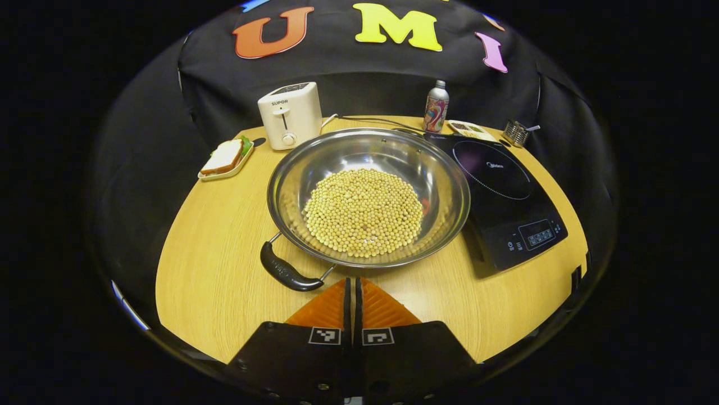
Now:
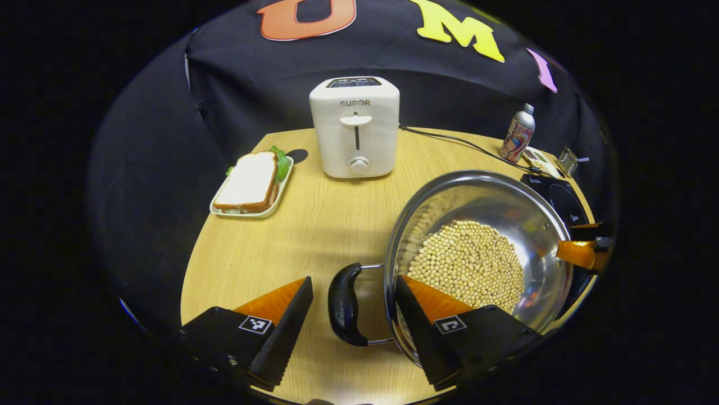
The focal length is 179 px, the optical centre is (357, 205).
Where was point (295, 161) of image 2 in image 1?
[256, 144]
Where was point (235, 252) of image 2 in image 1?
[210, 197]
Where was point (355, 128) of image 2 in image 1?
[282, 116]
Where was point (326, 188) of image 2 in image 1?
[271, 157]
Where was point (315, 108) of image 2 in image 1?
[261, 108]
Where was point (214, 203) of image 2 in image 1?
[201, 171]
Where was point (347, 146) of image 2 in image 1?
[280, 128]
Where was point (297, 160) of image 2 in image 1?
[258, 144]
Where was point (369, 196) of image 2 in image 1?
hidden
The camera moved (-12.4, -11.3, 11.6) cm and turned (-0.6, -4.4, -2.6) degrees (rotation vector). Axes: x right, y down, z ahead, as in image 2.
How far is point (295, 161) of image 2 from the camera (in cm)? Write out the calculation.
In image 1: (256, 144)
Lens distortion: too large to triangulate
Depth ≈ 33.4 cm
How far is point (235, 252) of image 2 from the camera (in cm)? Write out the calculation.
In image 1: (210, 197)
Lens distortion: too large to triangulate
Depth ≈ 20.7 cm
